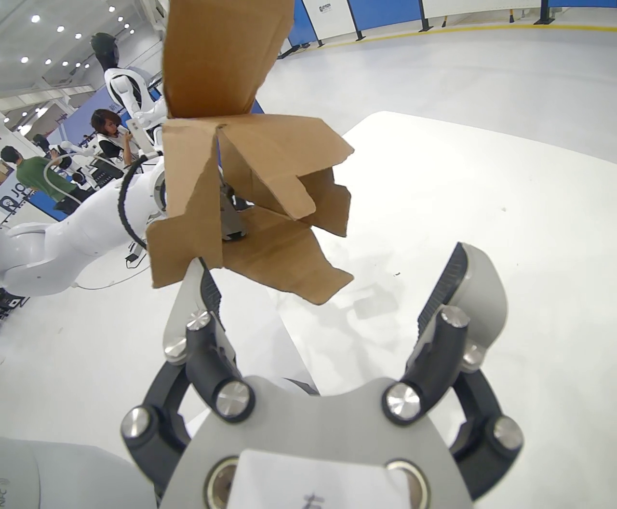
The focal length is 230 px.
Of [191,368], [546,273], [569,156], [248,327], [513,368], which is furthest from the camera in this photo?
[248,327]

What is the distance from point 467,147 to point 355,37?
480.4cm

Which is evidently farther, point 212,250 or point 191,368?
point 212,250

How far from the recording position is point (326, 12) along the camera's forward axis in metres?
3.727

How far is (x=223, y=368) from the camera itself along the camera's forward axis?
0.071 meters

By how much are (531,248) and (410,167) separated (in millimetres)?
285

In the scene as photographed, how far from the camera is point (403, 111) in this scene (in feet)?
6.330

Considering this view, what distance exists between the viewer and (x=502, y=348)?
0.917ft

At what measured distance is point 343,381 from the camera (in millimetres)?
326

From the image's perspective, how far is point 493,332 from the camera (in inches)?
2.94

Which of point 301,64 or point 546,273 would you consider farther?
point 301,64

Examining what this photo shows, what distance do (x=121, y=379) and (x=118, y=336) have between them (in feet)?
1.404

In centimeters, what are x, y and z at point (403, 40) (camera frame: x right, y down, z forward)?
(112.4, -273.2, 291.9)

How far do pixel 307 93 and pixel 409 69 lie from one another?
1.339m

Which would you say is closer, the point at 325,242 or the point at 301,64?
the point at 325,242

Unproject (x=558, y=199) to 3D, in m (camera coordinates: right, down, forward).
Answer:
(0.385, -0.076, 0.354)

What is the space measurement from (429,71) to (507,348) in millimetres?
2768

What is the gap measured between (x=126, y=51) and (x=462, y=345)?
23.187 feet

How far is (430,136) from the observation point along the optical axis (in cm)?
56.3

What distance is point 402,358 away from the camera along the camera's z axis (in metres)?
0.315

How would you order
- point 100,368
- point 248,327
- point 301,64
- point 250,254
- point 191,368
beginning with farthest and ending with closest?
point 301,64 → point 100,368 → point 248,327 → point 250,254 → point 191,368

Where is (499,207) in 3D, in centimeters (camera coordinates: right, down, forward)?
(30.9, -6.7, 38.9)

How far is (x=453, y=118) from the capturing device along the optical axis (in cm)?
163.8
